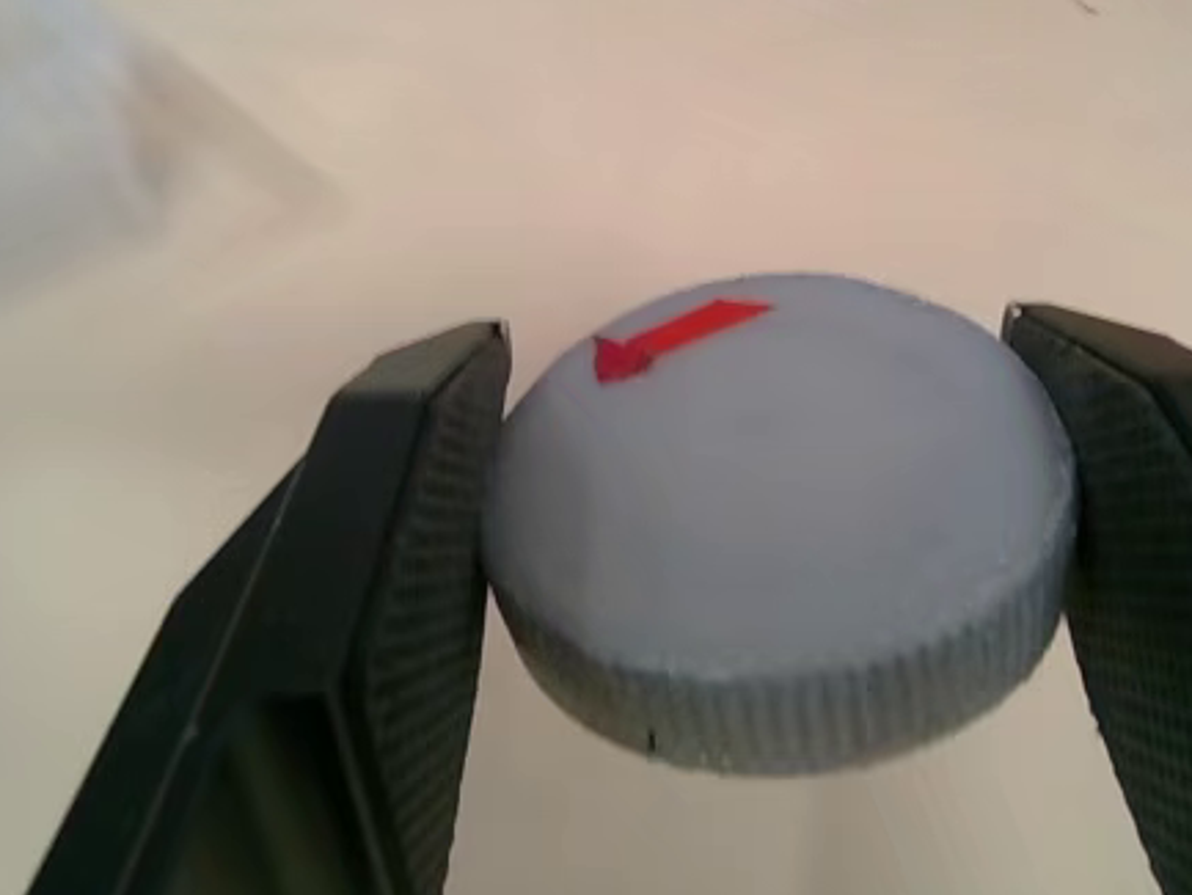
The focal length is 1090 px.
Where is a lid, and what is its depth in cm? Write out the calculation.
Location: (777, 510)
Endpoints: (483, 524), (1075, 524)
Apparent span = 1075 - 483 = 592 px
True span ≈ 4.4 cm
Depth = focal length · true span / apparent span = 1090 · 4.4 / 592 = 8.1 cm
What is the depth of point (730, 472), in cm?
8.1
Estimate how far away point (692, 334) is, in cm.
9.5
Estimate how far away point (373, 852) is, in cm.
6.2
